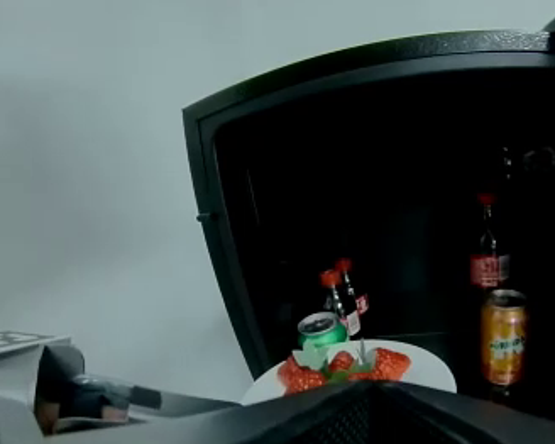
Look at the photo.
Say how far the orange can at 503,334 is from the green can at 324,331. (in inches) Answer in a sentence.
The direct distance between the orange can at 503,334 and the green can at 324,331 works out to 8.2 inches.
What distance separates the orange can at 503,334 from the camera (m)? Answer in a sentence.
The orange can at 503,334 has a depth from the camera of 0.184 meters.
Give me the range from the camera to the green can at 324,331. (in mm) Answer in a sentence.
The estimated depth of the green can at 324,331 from the camera is 273 millimeters.
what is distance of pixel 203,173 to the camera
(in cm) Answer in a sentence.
The camera sees pixel 203,173 at a depth of 25.1 centimeters.
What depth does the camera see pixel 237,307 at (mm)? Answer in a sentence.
Measured from the camera, pixel 237,307 is 258 millimeters away.
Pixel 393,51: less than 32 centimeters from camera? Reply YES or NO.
YES.
